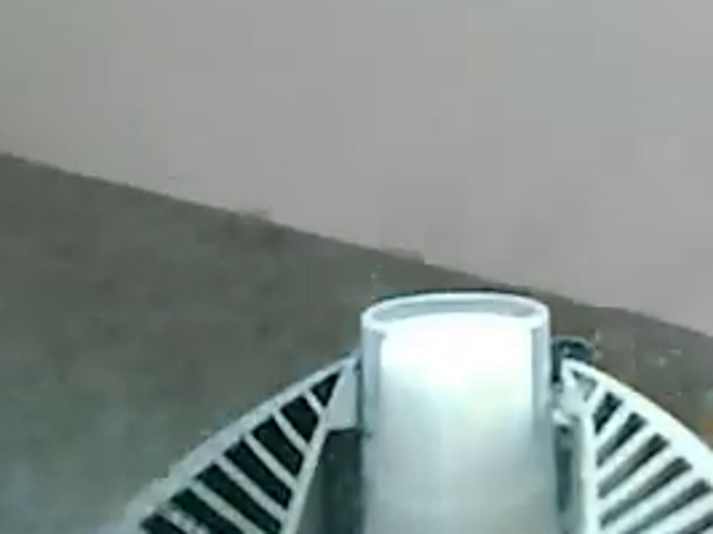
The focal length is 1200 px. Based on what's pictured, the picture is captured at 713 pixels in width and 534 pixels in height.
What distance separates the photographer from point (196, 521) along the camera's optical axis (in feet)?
0.358

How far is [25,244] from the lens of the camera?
478 millimetres

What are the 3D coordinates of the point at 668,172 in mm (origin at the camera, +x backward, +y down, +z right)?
(-483, -39, 127)

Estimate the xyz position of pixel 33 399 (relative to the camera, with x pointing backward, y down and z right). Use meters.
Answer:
(-0.422, 0.045, -0.110)

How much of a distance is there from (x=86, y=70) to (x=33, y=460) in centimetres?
16.5

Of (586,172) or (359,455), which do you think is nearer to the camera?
(359,455)

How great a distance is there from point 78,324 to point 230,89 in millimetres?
111

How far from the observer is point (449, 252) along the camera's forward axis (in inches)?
20.47

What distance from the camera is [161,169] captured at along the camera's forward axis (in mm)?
512

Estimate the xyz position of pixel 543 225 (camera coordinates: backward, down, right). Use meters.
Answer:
(-0.507, -0.018, 0.079)

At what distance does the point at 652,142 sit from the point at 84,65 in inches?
9.05

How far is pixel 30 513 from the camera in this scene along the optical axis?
388 mm

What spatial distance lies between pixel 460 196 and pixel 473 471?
389mm

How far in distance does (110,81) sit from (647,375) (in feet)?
0.825

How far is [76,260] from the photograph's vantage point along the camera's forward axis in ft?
1.569

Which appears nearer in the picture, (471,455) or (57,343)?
(471,455)

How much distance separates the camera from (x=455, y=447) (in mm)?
118

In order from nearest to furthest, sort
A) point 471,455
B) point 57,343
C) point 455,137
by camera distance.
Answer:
point 471,455 < point 57,343 < point 455,137

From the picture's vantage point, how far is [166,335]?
0.459 m

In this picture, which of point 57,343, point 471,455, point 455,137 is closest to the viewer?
point 471,455

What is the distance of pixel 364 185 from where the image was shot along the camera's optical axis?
19.87 inches

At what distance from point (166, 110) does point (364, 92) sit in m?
0.082

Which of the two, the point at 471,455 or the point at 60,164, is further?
the point at 60,164
